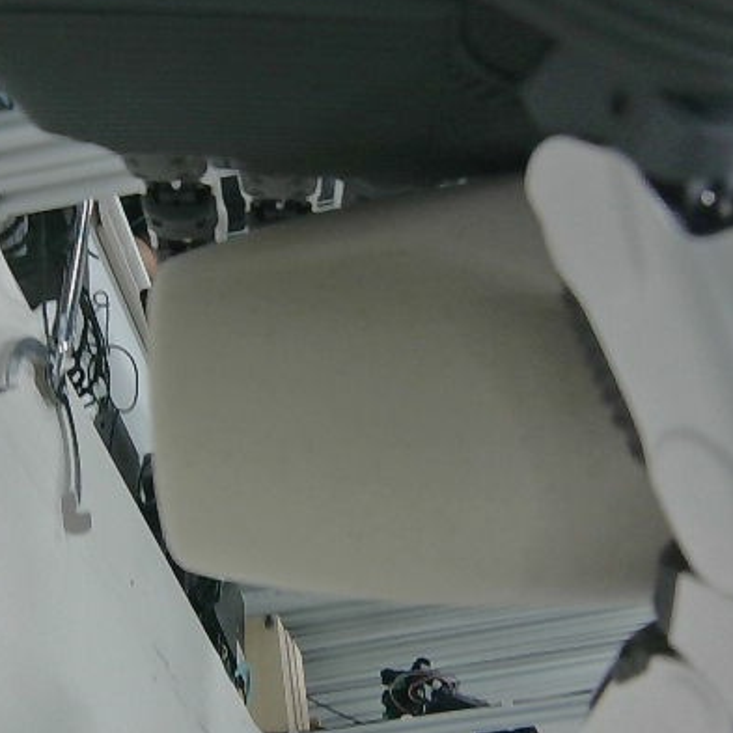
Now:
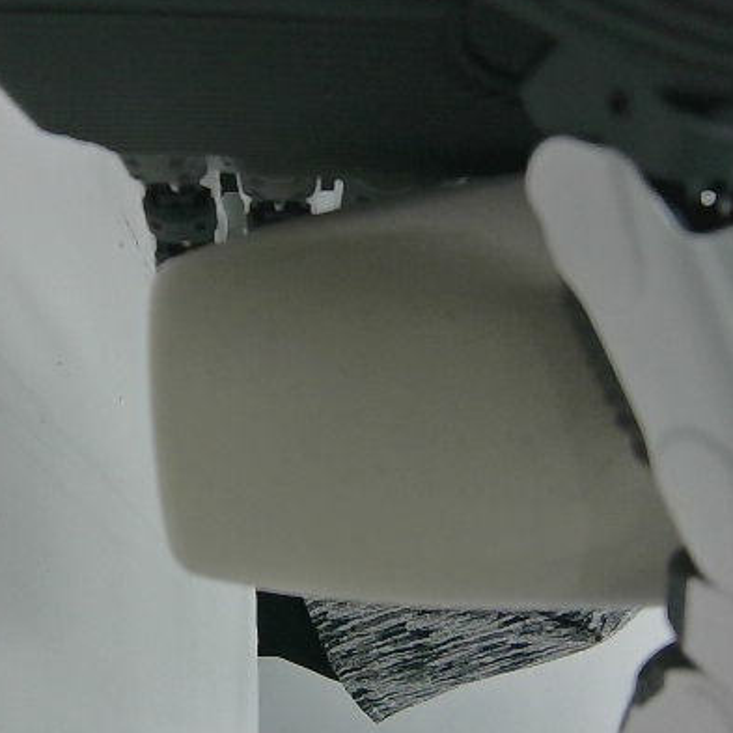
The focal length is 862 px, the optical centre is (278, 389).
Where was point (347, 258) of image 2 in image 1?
moved
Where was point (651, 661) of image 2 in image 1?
on the gripper
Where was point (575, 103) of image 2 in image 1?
on the gripper
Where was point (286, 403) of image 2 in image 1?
moved
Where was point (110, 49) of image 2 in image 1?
on the gripper
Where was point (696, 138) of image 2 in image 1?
on the gripper
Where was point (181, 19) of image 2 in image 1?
on the gripper
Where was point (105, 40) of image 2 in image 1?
on the gripper
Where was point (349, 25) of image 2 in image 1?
on the gripper
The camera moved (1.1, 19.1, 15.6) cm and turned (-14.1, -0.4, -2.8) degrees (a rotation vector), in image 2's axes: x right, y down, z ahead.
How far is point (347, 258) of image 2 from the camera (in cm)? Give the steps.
In image 1: it moved, so can't triangulate
Depth ≈ 11.2 cm
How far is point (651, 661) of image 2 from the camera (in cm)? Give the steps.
In image 1: it moves with the camera, so can't triangulate
Depth ≈ 10.4 cm
